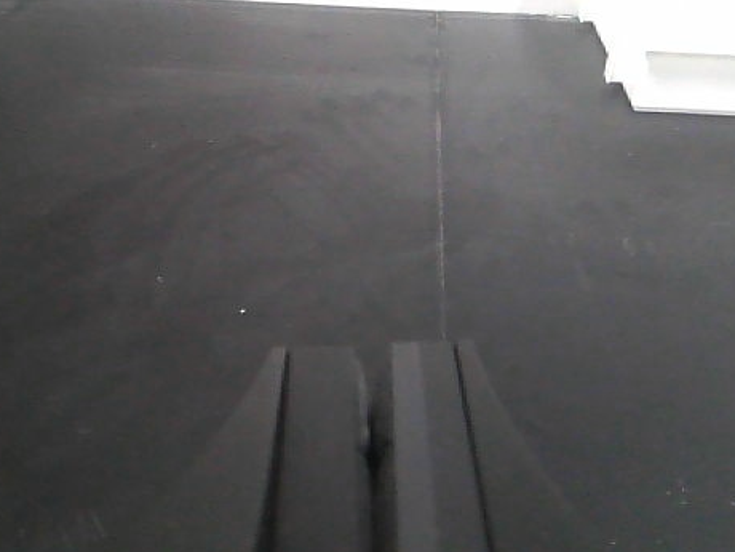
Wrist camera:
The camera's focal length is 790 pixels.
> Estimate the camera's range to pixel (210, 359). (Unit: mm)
342
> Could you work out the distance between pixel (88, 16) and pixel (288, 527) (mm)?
680
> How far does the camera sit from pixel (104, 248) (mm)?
403
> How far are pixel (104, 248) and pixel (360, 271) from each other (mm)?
132
